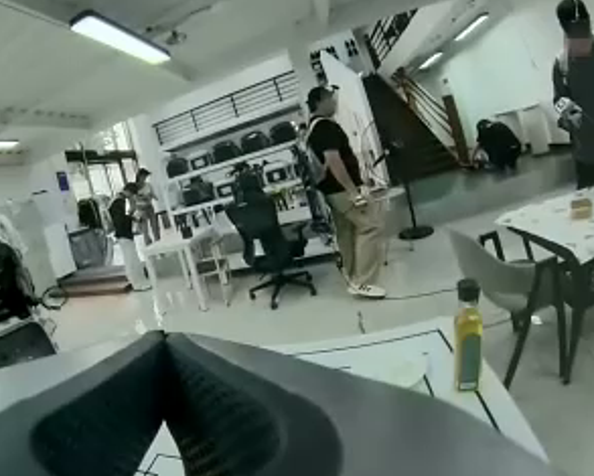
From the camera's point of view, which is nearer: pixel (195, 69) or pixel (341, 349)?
Pixel (341, 349).
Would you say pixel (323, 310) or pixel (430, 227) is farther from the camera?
Pixel (430, 227).
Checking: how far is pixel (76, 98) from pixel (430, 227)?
~5.22 m.
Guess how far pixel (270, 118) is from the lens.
~3.87 m.
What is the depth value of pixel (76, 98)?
~3.17 m.
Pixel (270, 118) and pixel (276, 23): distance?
~1.32 m.
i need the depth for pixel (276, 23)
~3.61 m.
